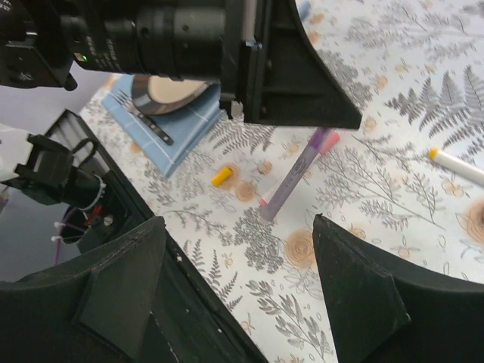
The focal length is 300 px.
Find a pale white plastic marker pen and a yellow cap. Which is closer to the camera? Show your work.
Pale white plastic marker pen: at (449, 162), depth ≈ 28.6 cm
Yellow cap: at (224, 174), depth ≈ 40.4 cm
Compare the depths: 28.6 < 40.4
Answer: pale white plastic marker pen
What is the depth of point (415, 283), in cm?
6.6
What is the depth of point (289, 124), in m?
0.20
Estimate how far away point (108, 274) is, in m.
0.09
